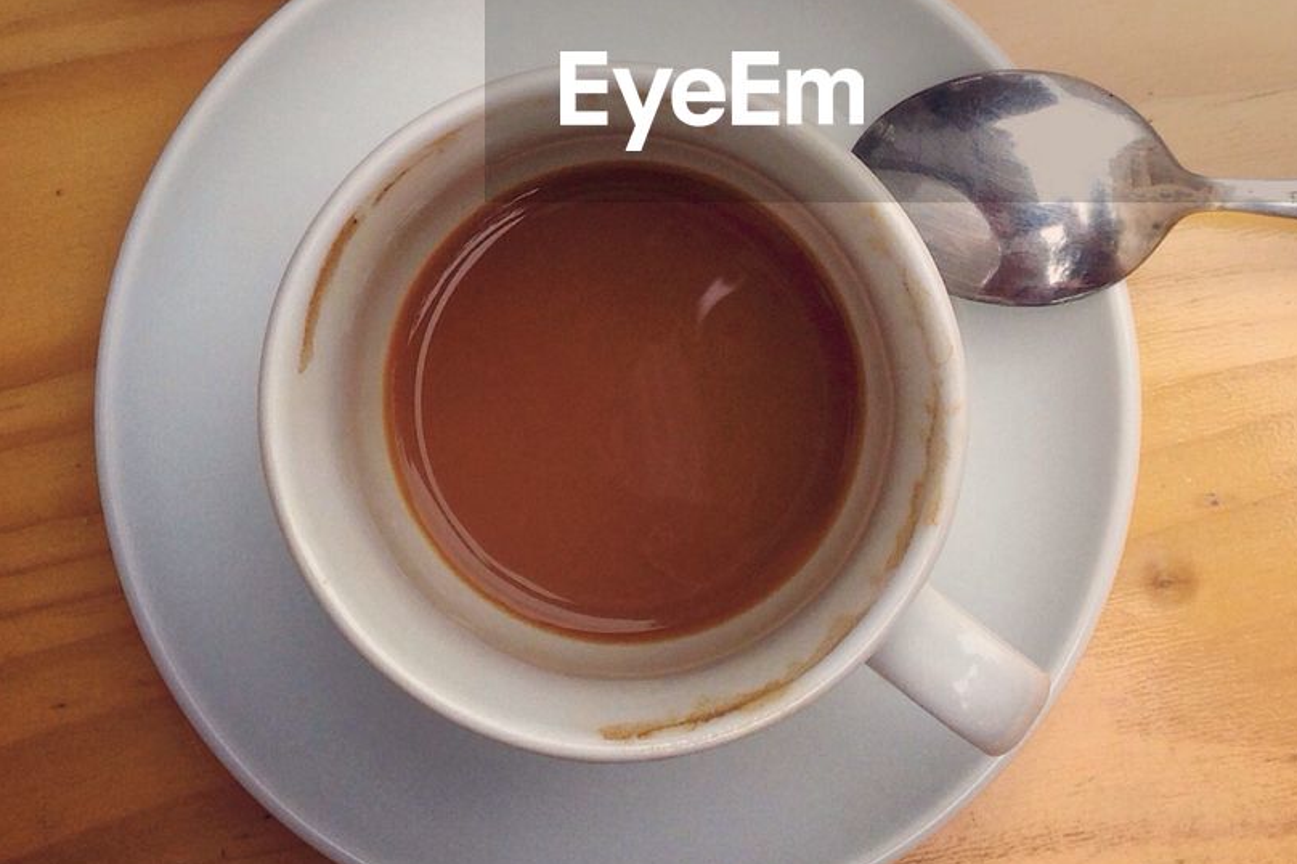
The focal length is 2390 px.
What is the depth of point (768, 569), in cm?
35.1
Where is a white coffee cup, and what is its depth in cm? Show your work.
Position in the image: (636, 673)
Edges: (278, 296), (1042, 673)
Span in the image = sqrt((1042 - 278)^2 + (673 - 296)^2) = 852 px
True span ≈ 11.2 cm
Distance from the camera = focal length * true span / span in the image = 2390 * 11.2 / 852 = 31.4 cm
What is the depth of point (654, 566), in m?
0.36
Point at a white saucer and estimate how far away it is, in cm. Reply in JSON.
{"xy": [344, 704], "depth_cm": 34.5}
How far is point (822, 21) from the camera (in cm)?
34.5
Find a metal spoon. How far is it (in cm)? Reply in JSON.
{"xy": [1121, 190], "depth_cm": 36.1}
